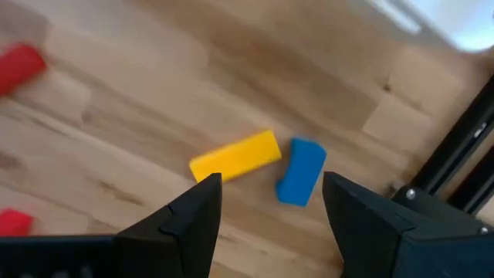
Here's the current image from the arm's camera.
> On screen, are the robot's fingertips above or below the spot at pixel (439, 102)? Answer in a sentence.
The robot's fingertips appear below the spot at pixel (439, 102) in the image.
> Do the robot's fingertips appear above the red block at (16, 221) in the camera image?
Yes.
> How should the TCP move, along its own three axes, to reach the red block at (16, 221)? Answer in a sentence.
In the end effector's own frame, reaching the red block at (16, 221) takes a move of 257 millimetres left, 115 millimetres down and 117 millimetres forward.
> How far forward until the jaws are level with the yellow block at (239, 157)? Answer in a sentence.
Along where the gripper points, the separation between its tips and the yellow block at (239, 157) is 133 millimetres.
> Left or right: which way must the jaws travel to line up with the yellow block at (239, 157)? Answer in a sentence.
To bring the tool in line with the yellow block at (239, 157), nudge it left.
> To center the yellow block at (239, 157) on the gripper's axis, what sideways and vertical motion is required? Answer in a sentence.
The in-plane displacement from the gripper axis to the yellow block at (239, 157) amounts to 23 millimetres left and 49 millimetres down.
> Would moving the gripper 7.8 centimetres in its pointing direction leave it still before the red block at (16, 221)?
Yes.
